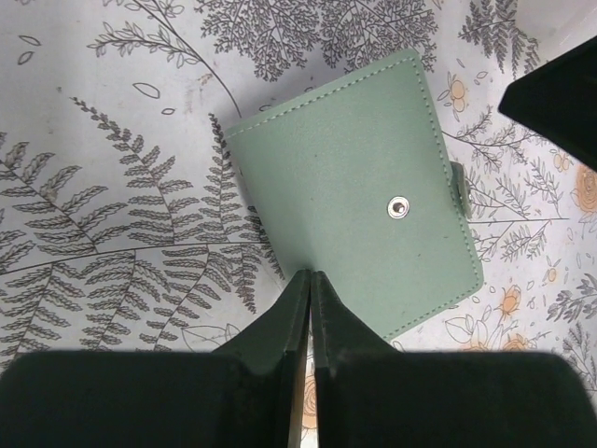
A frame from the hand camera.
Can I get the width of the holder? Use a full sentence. The holder measures 3.1 in across.
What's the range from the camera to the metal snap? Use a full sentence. The metal snap has a depth from the camera of 6.2 in.
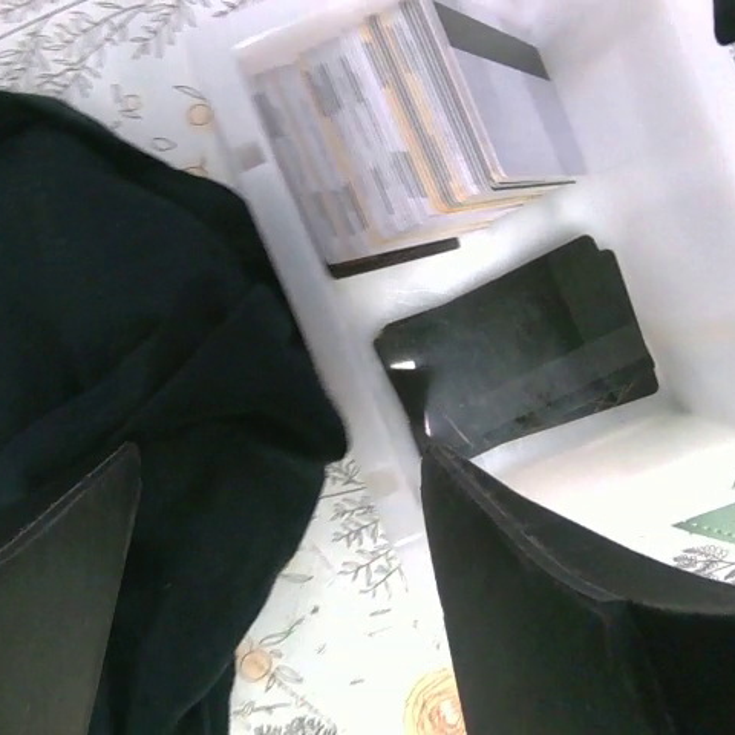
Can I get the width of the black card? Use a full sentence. The black card measures 2.3 in across.
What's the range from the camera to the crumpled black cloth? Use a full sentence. The crumpled black cloth has a depth from the camera of 6.9 in.
